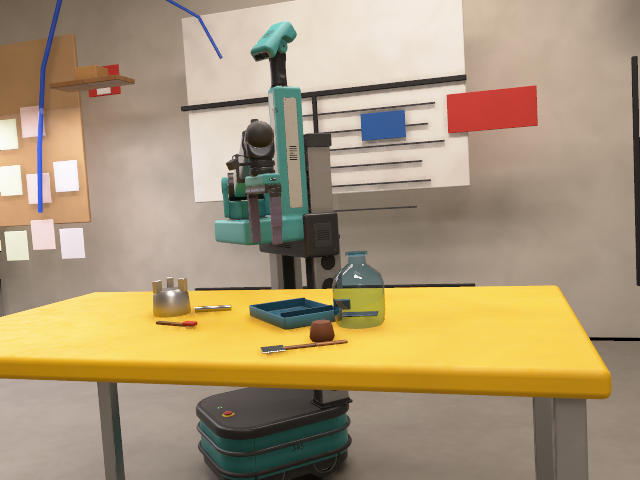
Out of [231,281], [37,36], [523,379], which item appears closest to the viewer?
[523,379]

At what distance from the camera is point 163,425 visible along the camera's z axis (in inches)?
118.73

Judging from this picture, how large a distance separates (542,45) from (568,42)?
166 mm

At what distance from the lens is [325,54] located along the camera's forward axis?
4.130 metres

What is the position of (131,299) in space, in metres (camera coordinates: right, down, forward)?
(-0.602, 0.190, 1.927)

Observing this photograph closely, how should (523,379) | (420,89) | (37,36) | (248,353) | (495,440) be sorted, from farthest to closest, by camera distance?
(37,36), (420,89), (495,440), (248,353), (523,379)

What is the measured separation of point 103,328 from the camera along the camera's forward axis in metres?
1.483

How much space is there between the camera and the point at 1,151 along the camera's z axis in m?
4.907

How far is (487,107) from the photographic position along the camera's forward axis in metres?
3.844

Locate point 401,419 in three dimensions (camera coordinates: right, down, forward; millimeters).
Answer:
(392, 863, 2904)

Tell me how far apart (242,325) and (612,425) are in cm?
204.5

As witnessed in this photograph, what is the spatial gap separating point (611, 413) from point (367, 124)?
2.274 m

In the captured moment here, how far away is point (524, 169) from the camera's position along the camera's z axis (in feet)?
13.930

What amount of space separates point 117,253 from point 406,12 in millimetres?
3107

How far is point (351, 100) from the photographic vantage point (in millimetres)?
4106

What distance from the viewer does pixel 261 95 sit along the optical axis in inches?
168.71

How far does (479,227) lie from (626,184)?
39.41 inches

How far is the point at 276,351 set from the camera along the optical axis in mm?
1140

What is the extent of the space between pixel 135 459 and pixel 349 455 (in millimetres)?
933

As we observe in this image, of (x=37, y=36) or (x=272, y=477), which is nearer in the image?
(x=272, y=477)

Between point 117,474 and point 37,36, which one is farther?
point 37,36

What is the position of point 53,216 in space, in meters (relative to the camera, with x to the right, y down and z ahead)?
(-2.127, -0.188, 4.818)

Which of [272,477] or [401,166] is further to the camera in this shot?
[401,166]
